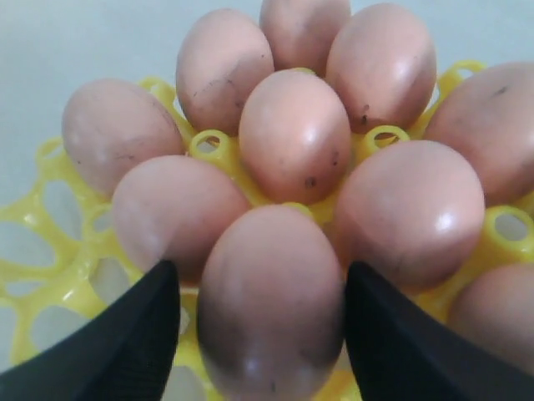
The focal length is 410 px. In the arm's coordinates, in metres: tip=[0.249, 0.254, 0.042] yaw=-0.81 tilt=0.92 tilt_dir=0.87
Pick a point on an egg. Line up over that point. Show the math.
Egg: at (272, 322)
Where the gripper would land: (263, 291)
Offset right in the picture ≈ 0.005 m
Offset up in the picture ≈ -0.013 m
Picture right, in the arm's axes = (cos(yaw), sin(yaw)) = (cos(-0.81), sin(-0.81)) = (0.689, -0.724)
Picture up, in the arm's axes = (-sin(yaw), cos(yaw)) = (0.724, 0.689)
Move = offset right · picture right + offset up · picture up = 0.005 · (0.689, -0.724) + (-0.013) · (0.724, 0.689) = (-0.006, -0.013) m
Target = tip + move = (0.249, 0.254) + (-0.006, -0.013) = (0.243, 0.241) m
Distance to move = √((-0.006)² + (-0.013)²) = 0.014 m
Lined up already (within 0.02 m)? 0.014 < 0.02, so yes
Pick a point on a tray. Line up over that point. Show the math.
Tray: at (50, 209)
Where the gripper would land: (263, 291)
Offset right in the picture ≈ -0.113 m
Offset up in the picture ≈ 0.059 m
Picture right, in the arm's axes = (cos(yaw), sin(yaw)) = (cos(-0.81), sin(-0.81)) = (0.689, -0.724)
Picture up, in the arm's axes = (-sin(yaw), cos(yaw)) = (0.724, 0.689)
Move = offset right · picture right + offset up · picture up = -0.113 · (0.689, -0.724) + 0.059 · (0.724, 0.689) = (-0.035, 0.122) m
Target = tip + move = (0.249, 0.254) + (-0.035, 0.122) = (0.214, 0.376) m
Distance to move = √((-0.035)² + 0.122²) = 0.127 m
Lined up already (within 0.02 m)? 0.127 ≥ 0.02, so no
